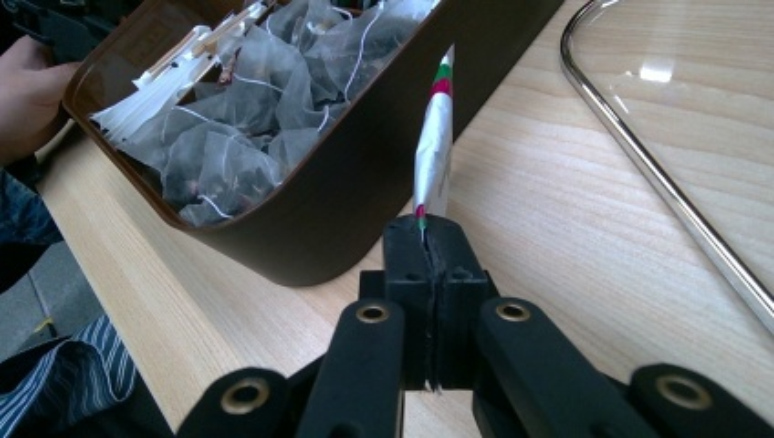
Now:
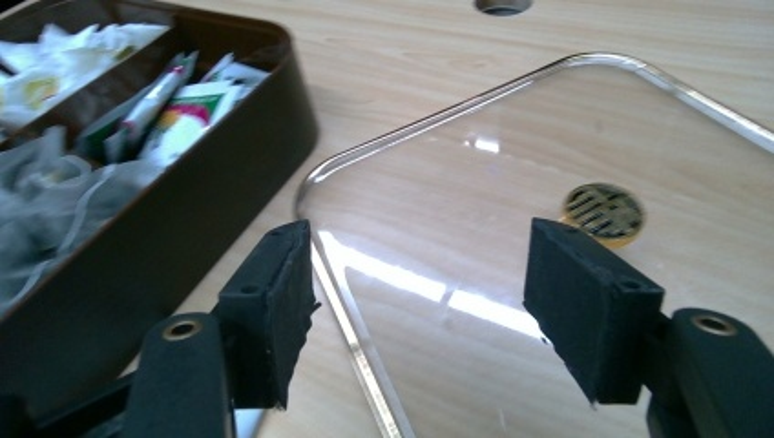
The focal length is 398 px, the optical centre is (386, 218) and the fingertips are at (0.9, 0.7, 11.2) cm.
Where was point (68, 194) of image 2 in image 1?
[340, 38]
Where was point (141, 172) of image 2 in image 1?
[413, 5]
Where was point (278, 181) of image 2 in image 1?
[532, 32]
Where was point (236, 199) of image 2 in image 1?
[498, 44]
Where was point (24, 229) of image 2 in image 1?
[309, 72]
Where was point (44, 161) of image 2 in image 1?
[313, 12]
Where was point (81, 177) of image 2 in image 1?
[348, 22]
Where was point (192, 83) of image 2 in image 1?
out of view
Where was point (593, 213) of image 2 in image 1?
out of view
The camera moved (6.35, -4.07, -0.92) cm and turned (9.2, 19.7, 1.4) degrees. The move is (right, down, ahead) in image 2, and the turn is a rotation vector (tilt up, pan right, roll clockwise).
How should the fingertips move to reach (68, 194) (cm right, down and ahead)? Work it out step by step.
In image 1: (340, 38)
Lens distortion: small
Without the rotation = (340, 38) rotated by (-9.2, -19.7, -1.4) degrees = (193, 99)
Parallax in x = 193 - 68 = 125 px
Pixels from centre = 193 - 386 = -193 px
Depth = (focal length * move right - pixels from centre * move ahead) / parallax = (398 * 6.35 - (-193) * (-0.92)) / 125 = (2527.3 - 177.56) / 125 = 2349.74 / 125 = 18.8 cm
Right of the camera ≈ -15.2 cm
Down from the camera ≈ -1.2 cm
Offset = (right, down, depth) - fingertips = (-15.2, -1.2, 18.8) - (0.9, 0.7, 11.2) = (-16.1, -1.9, 7.6) cm
Would closing now pinch that exact spot? no
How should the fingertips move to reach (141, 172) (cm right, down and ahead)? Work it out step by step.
In image 1: (413, 5)
Lens distortion: small
Without the rotation = (413, 5) rotated by (-9.2, -19.7, -1.4) degrees = (272, 77)
Parallax in x = 272 - 141 = 131 px
Pixels from centre = 272 - 386 = -114 px
Depth = (focal length * move right - pixels from centre * move ahead) / parallax = (398 * 6.35 - (-114) * (-0.92)) / 131 = (2527.3 - 104.88) / 131 = 2422.42 / 131 = 18.5 cm
Right of the camera = (x - centre x) * depth / focal length = (141 - 386) * 18.5 / 398 = -11.4 cm
Down from the camera = (y - centre y) * depth / focal length = (172 - 218) * 18.5 / 398 = -2.1 cm
Offset = (right, down, depth) - fingertips = (-11.4, -2.1, 18.5) - (0.9, 0.7, 11.2) = (-12.3, -2.8, 7.3) cm
Would closing now pinch that exact spot? no
